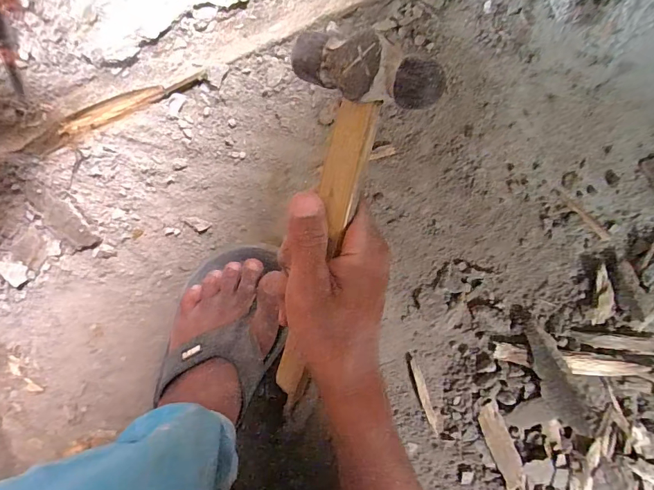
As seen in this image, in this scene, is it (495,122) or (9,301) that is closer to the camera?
(495,122)

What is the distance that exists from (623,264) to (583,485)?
23.8 cm

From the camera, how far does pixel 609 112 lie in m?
0.41

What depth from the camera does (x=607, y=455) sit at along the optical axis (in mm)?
450

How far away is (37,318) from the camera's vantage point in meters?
0.46

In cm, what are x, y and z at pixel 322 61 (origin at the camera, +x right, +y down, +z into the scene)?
(-0.3, -10.6, 24.0)

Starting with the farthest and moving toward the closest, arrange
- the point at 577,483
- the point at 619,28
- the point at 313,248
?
the point at 577,483 → the point at 619,28 → the point at 313,248

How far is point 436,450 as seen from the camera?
458 mm

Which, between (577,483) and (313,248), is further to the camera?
(577,483)

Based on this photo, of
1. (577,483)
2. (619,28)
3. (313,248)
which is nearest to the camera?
(313,248)

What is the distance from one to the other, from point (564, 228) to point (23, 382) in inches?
23.70

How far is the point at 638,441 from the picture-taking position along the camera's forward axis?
0.45m

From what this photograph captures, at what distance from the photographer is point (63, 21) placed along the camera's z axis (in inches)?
15.08

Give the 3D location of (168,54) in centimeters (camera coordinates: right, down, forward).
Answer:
(-14.9, -18.0, 39.5)

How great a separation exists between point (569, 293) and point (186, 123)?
16.69 inches

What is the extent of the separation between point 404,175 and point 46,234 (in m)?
0.37

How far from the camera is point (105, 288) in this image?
17.46 inches

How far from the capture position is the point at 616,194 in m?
0.42

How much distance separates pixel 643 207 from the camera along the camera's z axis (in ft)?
1.39

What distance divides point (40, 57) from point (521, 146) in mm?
465

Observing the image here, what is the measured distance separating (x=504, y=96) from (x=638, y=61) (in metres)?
0.13

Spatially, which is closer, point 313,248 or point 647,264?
point 313,248

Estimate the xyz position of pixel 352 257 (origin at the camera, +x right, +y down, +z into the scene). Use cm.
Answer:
(1.6, 0.7, 25.8)
